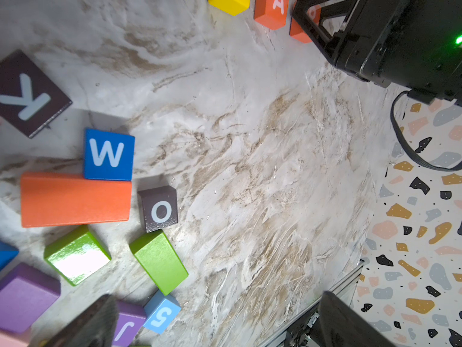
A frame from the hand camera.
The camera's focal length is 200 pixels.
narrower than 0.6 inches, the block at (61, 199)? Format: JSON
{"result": false}
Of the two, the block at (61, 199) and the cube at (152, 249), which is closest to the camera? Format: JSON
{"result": "block"}
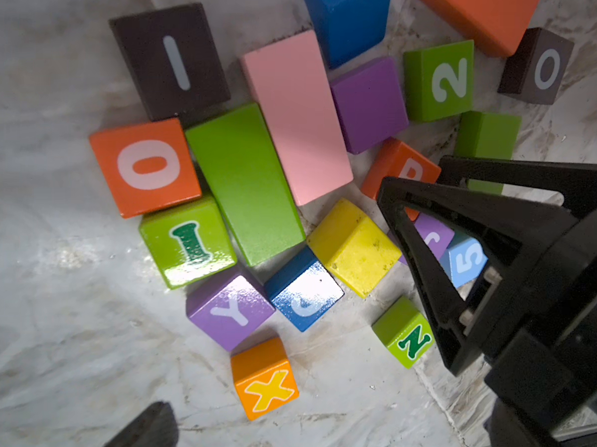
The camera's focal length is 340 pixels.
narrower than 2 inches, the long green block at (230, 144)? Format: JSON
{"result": true}
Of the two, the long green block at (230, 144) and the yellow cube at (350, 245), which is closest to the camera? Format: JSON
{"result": "long green block"}
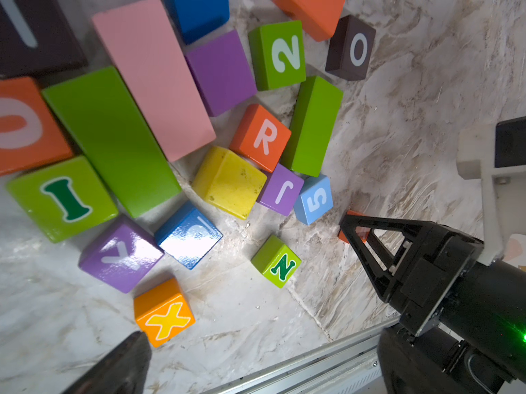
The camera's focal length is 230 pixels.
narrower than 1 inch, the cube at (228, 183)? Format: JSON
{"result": false}
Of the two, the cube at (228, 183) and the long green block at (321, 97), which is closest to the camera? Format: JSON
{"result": "cube"}
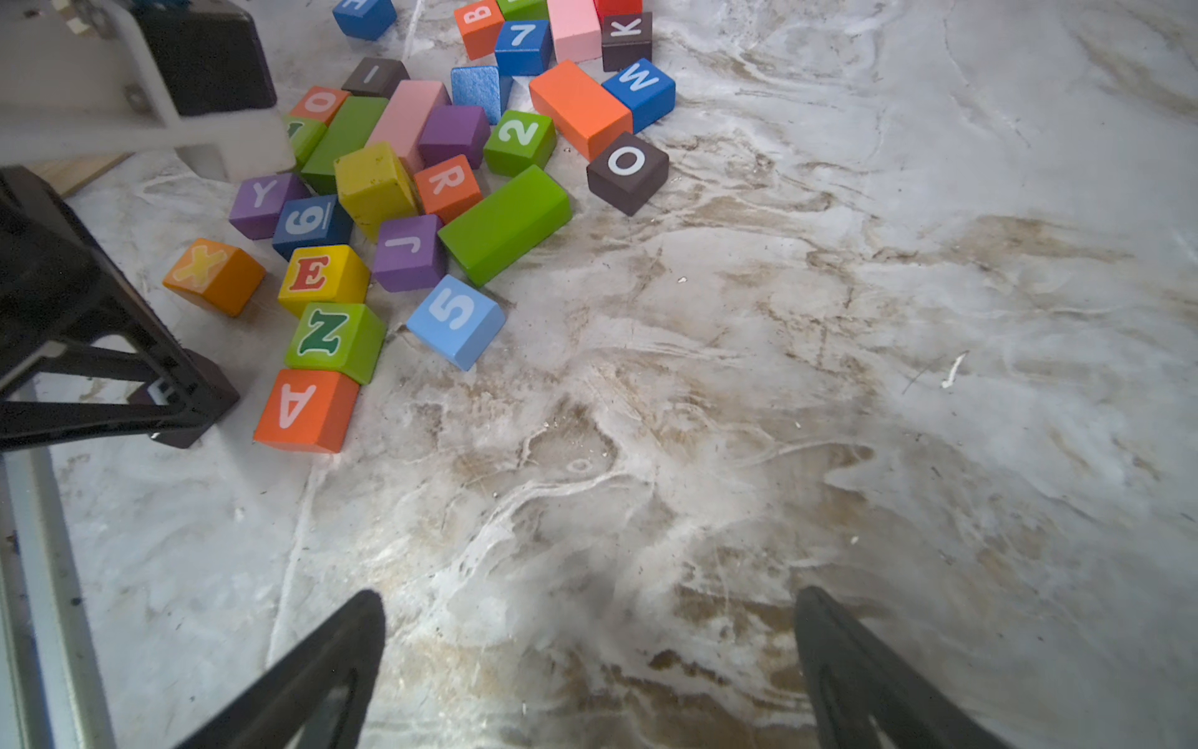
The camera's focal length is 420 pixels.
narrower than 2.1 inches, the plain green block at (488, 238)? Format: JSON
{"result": true}
